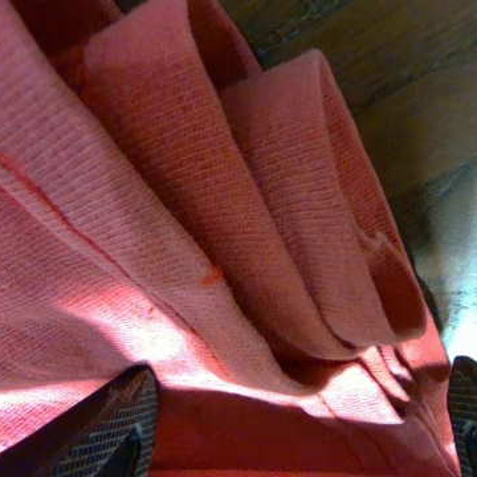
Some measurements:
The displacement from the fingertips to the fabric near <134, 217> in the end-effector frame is 2.2 centimeters left, 4.8 centimeters up and 1.6 centimeters back.
